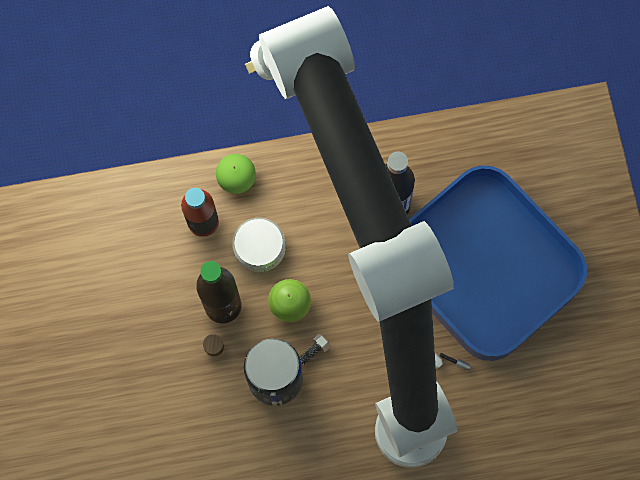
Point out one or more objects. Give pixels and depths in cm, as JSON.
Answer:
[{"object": "bolt", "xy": [315, 348], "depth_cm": 222.9}, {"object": "cylinder", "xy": [213, 345], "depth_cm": 222.8}]

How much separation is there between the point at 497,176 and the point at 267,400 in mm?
528

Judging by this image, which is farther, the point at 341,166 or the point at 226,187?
the point at 226,187

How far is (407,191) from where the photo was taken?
2.16 metres

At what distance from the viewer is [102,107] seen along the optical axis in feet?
10.58

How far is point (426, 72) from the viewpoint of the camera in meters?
3.24

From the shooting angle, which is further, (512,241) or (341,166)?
(512,241)

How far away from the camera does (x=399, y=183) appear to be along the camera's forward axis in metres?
2.14

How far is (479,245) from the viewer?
2287mm

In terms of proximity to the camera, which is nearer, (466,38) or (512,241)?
(512,241)

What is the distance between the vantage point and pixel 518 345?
2.21 m

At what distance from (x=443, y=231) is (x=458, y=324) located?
0.16m

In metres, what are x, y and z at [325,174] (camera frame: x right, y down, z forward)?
(0.009, -0.108, 2.324)

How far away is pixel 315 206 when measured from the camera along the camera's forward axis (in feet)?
7.58

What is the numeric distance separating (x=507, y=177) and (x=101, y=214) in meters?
0.67

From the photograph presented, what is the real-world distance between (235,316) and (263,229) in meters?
0.15

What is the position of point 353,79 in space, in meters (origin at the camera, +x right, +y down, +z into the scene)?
(0.077, -0.370, 3.237)

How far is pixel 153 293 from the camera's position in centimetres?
227.5
